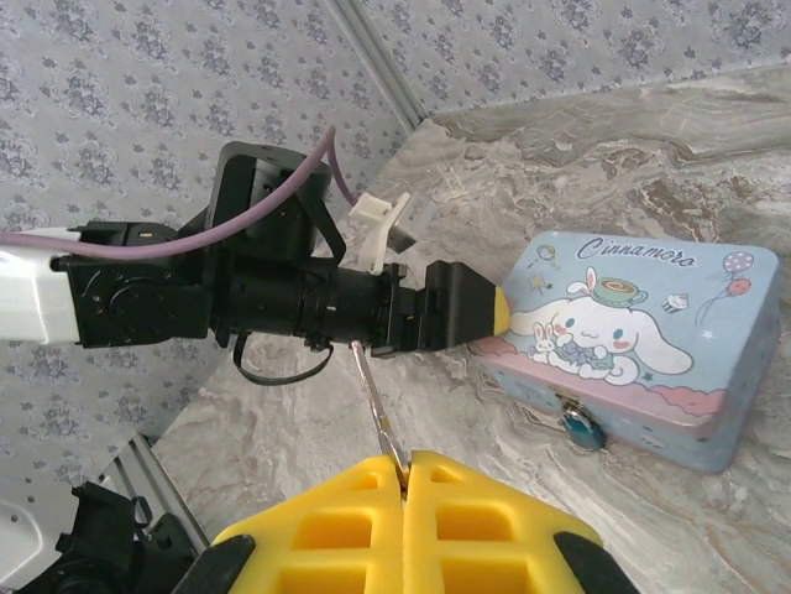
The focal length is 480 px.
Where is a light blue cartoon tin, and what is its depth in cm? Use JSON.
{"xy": [638, 339], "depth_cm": 30.0}
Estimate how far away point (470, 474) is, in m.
0.083
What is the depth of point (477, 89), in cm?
79.9
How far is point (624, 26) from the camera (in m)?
0.576
